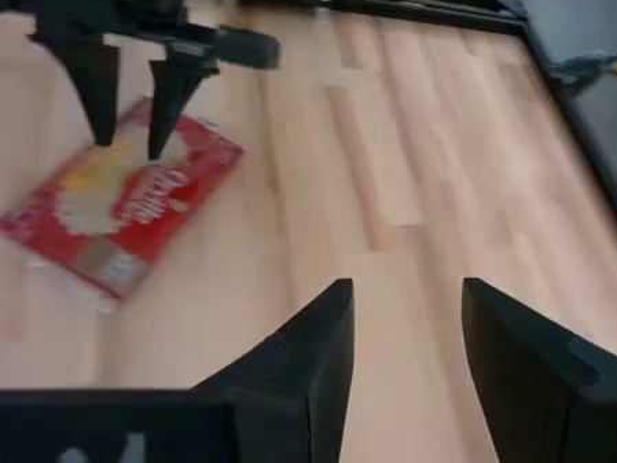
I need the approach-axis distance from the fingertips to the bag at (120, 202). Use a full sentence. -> Along the tool axis, the bag at (120, 202) sits beyond the tool tip by 223 millimetres.
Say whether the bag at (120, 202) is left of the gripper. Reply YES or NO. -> YES
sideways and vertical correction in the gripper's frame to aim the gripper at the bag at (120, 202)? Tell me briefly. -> The gripper should go 201 millimetres left and 52 millimetres down.
